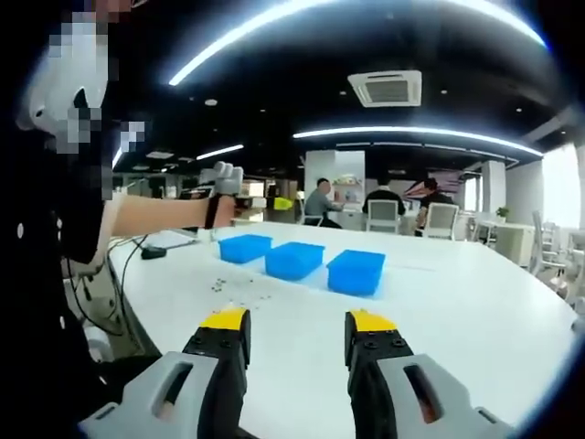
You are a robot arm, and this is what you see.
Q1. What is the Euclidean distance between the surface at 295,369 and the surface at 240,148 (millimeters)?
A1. approx 4990mm

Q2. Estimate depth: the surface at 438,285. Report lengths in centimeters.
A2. 37.3cm from the camera.

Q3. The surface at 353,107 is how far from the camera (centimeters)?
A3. The depth is 275.6cm.

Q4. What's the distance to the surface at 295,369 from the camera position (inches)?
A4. It's 7.1in away.

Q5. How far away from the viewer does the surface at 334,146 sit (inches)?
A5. Roughly 179.7in from the viewpoint.

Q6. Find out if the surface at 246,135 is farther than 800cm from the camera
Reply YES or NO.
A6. NO.

